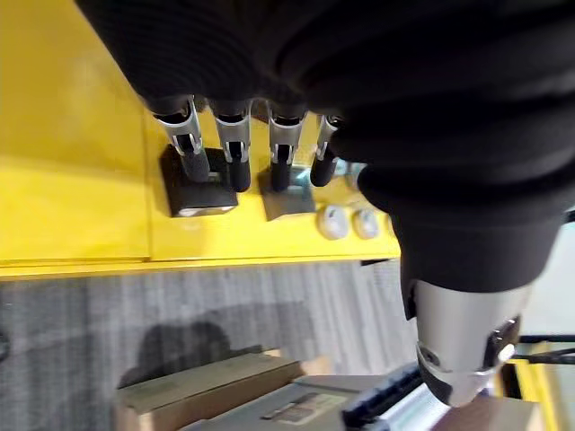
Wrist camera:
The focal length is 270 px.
**Depth check: is the point at (267, 212) in front of the point at (408, 254) from the camera's point of view?
A) No
B) Yes**
A) No

**The point at (309, 306) or the point at (15, 247): which one is farther away from the camera?
A) the point at (15, 247)
B) the point at (309, 306)**
B) the point at (309, 306)

**Which of these is closer to the viewer: the point at (230, 257) or the point at (447, 254)?
A) the point at (230, 257)
B) the point at (447, 254)**
B) the point at (447, 254)

